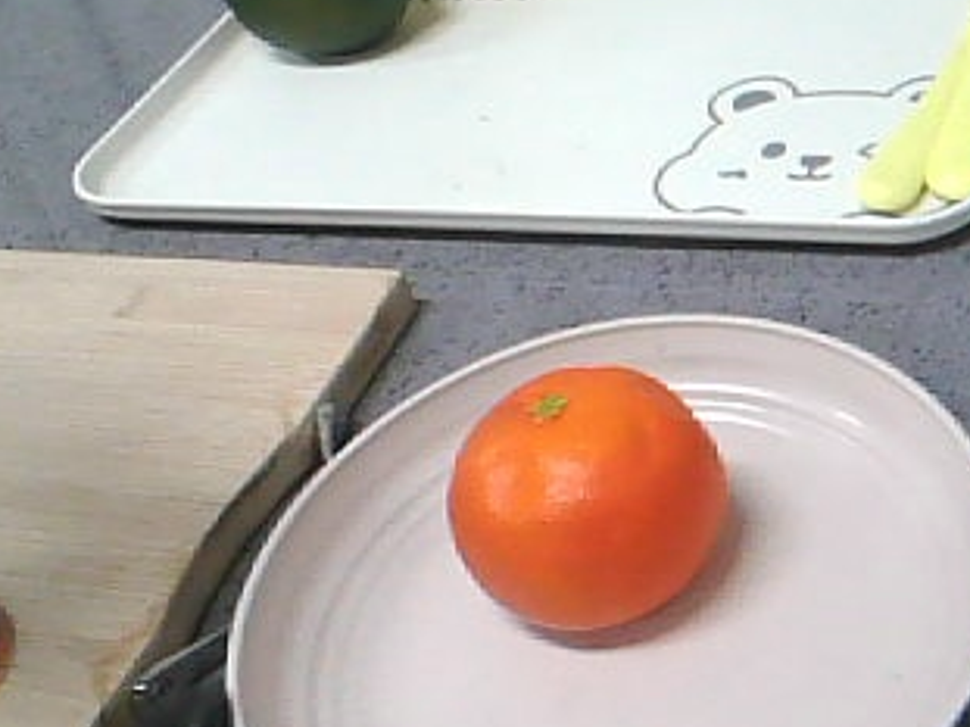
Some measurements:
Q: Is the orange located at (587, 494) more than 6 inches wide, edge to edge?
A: no
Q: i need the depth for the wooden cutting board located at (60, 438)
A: 19.3 inches
